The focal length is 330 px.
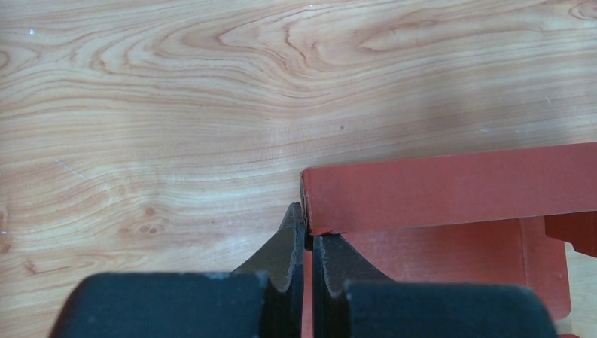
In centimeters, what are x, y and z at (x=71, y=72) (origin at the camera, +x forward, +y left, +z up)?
(19.7, 13.4, 5.7)

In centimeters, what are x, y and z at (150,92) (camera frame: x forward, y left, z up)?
(19.5, 8.7, 4.5)

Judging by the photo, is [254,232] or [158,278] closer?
[158,278]

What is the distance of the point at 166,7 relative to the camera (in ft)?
0.64

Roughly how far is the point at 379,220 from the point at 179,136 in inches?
5.38

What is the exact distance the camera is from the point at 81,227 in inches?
7.69

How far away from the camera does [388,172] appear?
10.4cm

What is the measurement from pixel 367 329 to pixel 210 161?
17.3cm

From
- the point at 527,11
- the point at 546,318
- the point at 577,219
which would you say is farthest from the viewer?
the point at 527,11

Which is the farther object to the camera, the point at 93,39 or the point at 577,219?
the point at 93,39

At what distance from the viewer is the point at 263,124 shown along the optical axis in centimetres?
19.2

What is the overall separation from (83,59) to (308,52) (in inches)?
5.26

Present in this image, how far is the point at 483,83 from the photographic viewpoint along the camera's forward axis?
0.19 meters

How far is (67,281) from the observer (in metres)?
0.20

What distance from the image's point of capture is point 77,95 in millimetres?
197

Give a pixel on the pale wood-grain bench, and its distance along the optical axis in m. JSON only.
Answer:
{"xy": [175, 103], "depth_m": 0.194}

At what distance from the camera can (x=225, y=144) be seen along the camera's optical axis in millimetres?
192

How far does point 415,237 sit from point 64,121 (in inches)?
8.51
